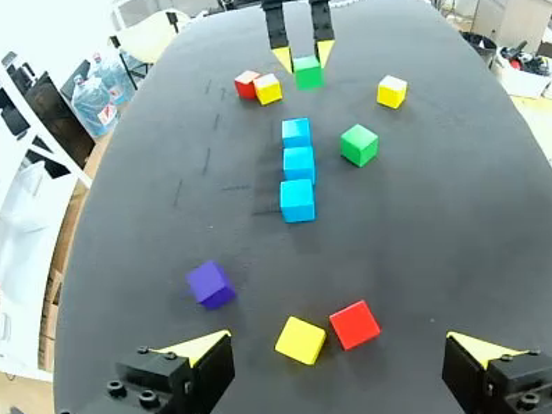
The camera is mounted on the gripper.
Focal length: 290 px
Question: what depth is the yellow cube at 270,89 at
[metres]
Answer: I'd say 0.389 metres.

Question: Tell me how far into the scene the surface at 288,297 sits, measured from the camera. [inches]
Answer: Close to 10.1 inches.

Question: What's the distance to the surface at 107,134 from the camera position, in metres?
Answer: It's 1.872 metres away.

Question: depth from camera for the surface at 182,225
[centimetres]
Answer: That's 32.3 centimetres.

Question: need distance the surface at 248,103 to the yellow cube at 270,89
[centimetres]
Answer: ~4.4 centimetres

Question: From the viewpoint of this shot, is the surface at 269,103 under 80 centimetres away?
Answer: Yep.

